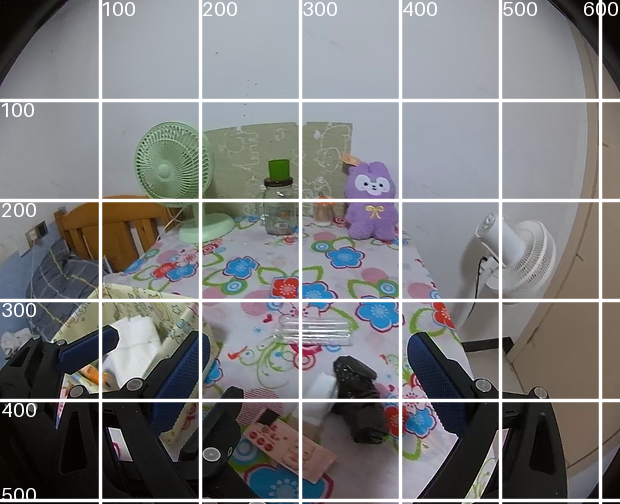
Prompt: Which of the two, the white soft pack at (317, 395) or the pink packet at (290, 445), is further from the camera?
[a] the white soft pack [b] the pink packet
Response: a

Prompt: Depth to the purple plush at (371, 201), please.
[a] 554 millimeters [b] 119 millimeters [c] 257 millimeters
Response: a

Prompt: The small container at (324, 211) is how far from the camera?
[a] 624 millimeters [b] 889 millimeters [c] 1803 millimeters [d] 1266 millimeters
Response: a

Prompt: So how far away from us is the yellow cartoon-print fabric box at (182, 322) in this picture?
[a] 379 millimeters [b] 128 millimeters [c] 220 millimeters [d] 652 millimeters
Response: c

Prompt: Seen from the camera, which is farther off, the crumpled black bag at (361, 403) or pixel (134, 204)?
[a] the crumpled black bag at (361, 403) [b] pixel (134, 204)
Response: b

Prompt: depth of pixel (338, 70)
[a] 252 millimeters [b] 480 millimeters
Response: b

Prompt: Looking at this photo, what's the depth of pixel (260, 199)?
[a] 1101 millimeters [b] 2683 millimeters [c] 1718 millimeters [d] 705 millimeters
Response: d

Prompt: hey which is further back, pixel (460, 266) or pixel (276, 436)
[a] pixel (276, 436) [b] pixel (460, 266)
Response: b

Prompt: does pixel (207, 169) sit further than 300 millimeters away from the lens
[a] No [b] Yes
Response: b

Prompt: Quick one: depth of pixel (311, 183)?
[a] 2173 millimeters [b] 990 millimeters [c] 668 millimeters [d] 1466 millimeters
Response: c

